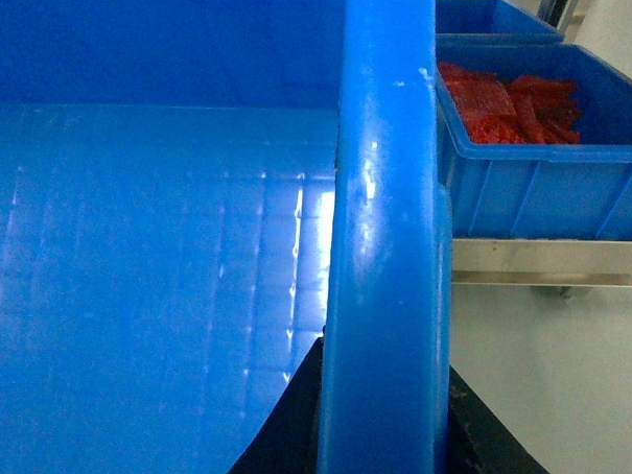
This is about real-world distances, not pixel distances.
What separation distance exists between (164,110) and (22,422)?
0.196m

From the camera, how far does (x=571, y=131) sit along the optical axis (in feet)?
2.546

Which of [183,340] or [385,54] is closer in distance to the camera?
[385,54]

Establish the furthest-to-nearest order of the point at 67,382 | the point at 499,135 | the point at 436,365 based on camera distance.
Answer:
the point at 499,135
the point at 67,382
the point at 436,365

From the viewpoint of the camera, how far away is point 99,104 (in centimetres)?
27.3

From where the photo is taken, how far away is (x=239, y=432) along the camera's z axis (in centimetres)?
21.3

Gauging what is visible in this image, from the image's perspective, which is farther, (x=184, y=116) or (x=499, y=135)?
(x=499, y=135)

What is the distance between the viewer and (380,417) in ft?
0.206

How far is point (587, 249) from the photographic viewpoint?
0.663 m

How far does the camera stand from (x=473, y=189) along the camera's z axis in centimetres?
60.8

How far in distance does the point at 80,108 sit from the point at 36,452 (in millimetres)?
206

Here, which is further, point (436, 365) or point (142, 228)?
point (142, 228)

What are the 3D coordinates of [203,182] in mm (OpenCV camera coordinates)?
(-67, -33, 253)

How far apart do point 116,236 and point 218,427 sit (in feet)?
0.411

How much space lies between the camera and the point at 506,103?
85.0cm

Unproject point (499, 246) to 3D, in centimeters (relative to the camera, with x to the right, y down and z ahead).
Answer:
(29.8, 1.6, 67.2)

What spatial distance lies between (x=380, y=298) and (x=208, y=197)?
7.90 inches

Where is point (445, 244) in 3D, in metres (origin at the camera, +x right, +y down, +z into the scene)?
(0.023, 0.001, 0.073)

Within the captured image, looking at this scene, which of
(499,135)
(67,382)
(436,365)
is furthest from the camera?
(499,135)

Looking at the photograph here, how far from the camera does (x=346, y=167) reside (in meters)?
0.074

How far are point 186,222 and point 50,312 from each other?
0.301 ft

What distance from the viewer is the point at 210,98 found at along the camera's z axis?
10.21 inches

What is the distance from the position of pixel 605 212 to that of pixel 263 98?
1.959ft
